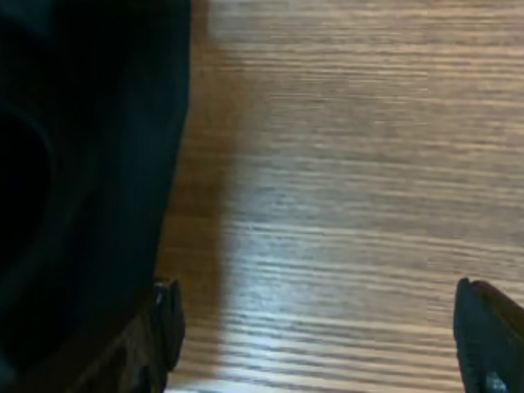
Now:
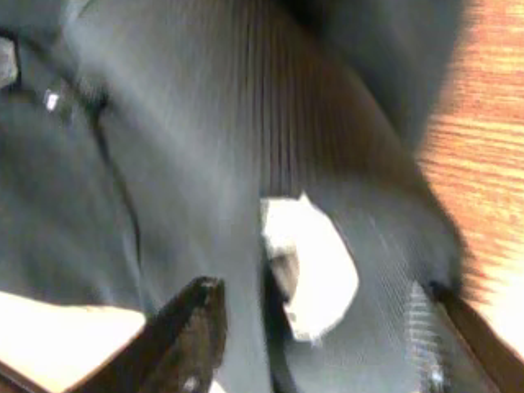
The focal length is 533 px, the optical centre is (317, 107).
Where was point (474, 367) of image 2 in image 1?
on the gripper
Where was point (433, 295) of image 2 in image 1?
on the gripper
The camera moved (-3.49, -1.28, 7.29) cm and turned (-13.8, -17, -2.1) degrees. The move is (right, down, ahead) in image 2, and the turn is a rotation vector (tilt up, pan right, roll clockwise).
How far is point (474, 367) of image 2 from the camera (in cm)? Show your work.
In image 1: it moves with the camera, so can't triangulate
Depth: about 6.3 cm
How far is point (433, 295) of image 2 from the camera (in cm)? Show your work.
In image 1: it moves with the camera, so can't triangulate
Depth: about 8.5 cm
